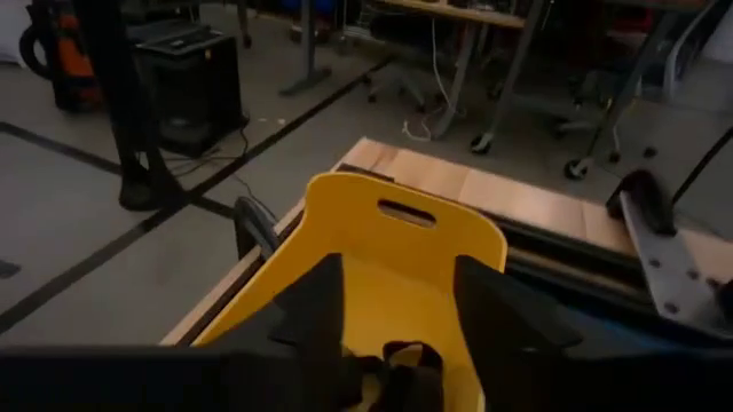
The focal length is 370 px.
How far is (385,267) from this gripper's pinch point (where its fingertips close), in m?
0.193

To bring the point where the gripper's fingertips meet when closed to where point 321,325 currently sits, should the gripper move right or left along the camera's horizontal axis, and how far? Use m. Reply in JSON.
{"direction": "left", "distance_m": 0.020}

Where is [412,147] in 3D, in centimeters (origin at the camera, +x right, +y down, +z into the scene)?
(27.4, -38.7, 230.9)

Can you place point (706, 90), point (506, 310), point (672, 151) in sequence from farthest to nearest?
point (706, 90)
point (672, 151)
point (506, 310)

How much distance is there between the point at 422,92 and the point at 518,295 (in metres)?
3.099

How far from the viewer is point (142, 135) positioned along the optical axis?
1488mm

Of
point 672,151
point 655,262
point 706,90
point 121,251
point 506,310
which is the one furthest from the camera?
point 706,90

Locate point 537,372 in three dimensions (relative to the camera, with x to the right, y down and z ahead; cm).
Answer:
(3.0, 2.9, 6.4)

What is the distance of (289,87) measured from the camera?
2.795 meters

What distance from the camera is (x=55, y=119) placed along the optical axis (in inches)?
84.06

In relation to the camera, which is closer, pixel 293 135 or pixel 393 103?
pixel 293 135

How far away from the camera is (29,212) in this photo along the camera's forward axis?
1.522 m

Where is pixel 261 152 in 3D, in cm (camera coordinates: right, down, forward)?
(-60.2, -31.8, 208.3)

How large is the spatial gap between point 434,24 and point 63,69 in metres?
2.224

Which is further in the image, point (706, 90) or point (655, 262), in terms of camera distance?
point (706, 90)

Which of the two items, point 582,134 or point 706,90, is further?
point 706,90

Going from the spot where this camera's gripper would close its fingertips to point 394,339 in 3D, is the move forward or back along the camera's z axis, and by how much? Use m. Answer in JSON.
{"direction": "forward", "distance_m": 0.145}

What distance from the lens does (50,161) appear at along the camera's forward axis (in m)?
1.817

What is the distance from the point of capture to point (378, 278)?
0.296 metres

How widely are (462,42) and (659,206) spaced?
2330 mm

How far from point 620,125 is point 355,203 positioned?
326.4 centimetres

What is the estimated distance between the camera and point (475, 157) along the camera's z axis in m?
2.263

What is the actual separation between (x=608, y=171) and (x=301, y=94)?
7.085 ft

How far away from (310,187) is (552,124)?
2945mm

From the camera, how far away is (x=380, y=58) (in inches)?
145.01

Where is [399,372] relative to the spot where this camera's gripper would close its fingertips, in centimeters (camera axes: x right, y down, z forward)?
(0.6, 6.7, 8.5)

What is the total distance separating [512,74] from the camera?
2.004 metres
